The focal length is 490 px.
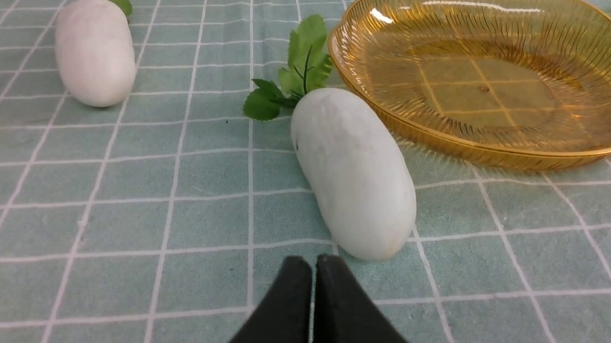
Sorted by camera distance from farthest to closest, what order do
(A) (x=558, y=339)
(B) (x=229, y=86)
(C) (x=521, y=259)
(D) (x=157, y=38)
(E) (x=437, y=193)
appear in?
(D) (x=157, y=38) > (B) (x=229, y=86) > (E) (x=437, y=193) > (C) (x=521, y=259) > (A) (x=558, y=339)

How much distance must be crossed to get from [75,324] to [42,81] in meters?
0.236

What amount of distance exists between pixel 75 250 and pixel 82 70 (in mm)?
137

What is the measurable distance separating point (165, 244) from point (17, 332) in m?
0.079

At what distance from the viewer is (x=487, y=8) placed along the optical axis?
0.441 meters

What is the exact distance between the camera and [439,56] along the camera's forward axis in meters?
0.418

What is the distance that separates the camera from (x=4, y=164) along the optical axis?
319 mm

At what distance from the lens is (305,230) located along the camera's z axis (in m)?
0.279

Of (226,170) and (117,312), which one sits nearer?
(117,312)

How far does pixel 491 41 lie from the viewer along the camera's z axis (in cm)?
43.3

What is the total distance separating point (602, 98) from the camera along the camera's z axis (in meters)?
0.373

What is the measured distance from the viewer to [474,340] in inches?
9.19

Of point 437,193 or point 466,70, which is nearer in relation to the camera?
point 437,193

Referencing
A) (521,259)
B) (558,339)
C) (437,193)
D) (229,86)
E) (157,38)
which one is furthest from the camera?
(157,38)

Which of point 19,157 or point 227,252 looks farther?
point 19,157

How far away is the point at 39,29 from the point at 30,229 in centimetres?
26.3

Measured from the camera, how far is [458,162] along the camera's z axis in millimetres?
319

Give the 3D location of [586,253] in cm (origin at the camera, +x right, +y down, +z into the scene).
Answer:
(15.2, 4.5, 27.0)

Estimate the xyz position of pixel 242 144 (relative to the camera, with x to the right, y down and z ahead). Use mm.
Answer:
(-43, -18, 335)

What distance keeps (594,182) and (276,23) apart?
0.992 feet

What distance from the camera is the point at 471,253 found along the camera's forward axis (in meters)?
0.269

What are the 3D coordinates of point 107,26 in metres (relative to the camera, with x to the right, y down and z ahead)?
(-0.144, -0.105, 0.360)

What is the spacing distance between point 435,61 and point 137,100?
0.241 meters
